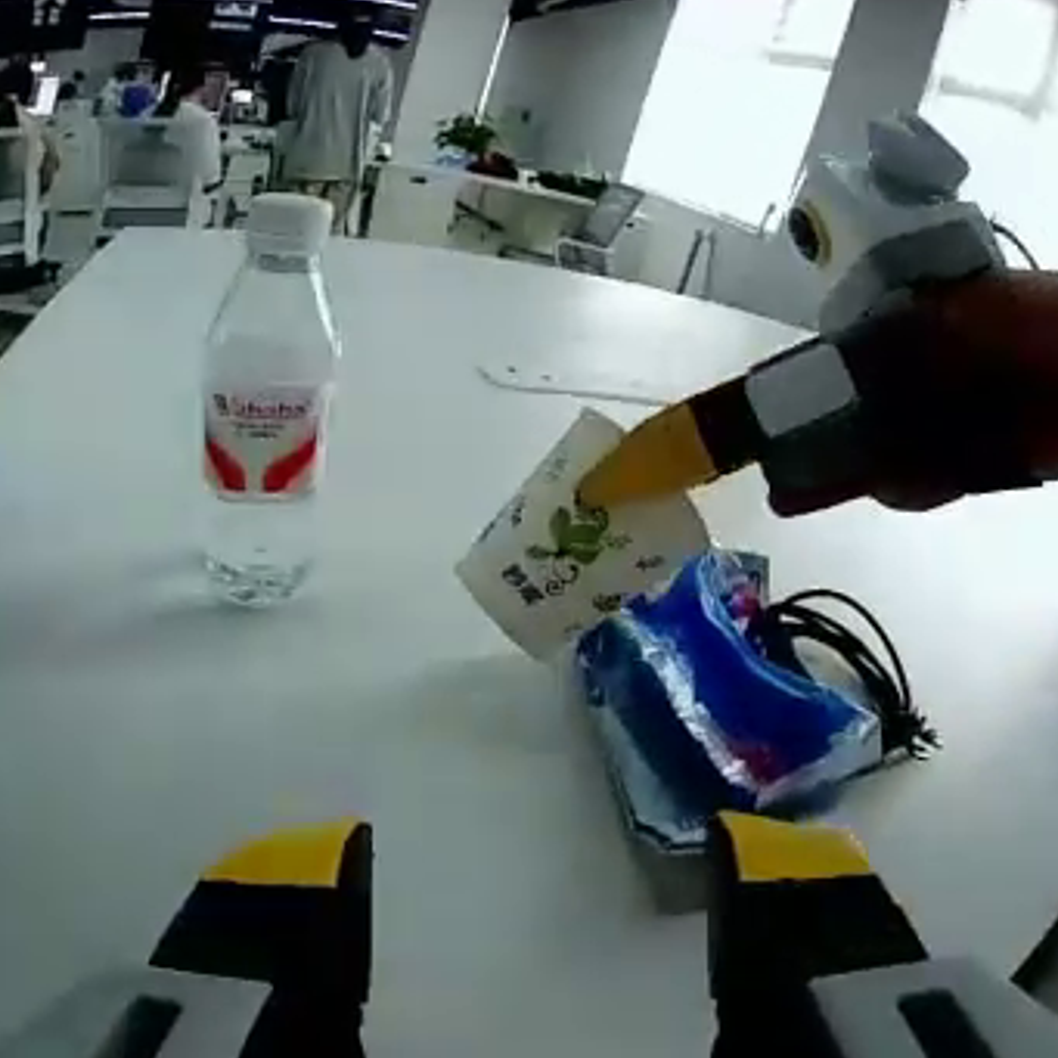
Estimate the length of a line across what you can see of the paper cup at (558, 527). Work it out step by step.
Actual size ≈ 5.6 cm
Edges: (521, 486), (624, 598)
Size in pixels = √((624 - 521)² + (598 - 486)²) = 152 px
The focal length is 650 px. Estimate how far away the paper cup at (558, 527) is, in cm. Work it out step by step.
Depth = focal length · actual size / size in pixels = 650 · 5.6 / 152 = 23.9 cm
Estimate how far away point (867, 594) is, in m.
0.444
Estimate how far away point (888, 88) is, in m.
2.290
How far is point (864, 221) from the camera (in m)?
0.184
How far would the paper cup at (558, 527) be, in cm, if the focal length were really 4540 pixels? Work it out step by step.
Depth = focal length · actual size / size in pixels = 4540 · 5.6 / 152 = 167.3 cm
